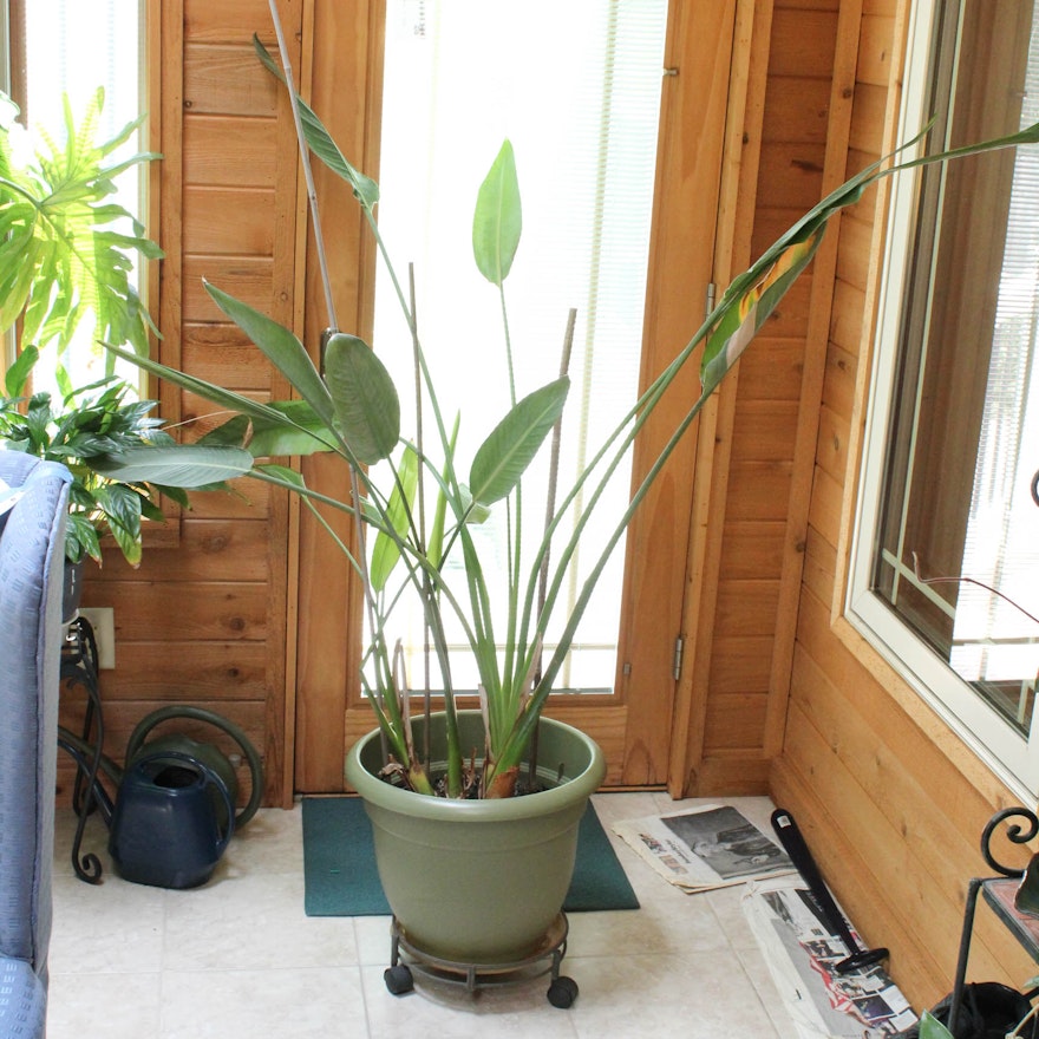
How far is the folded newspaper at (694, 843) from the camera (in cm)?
286.3
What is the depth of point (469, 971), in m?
2.373
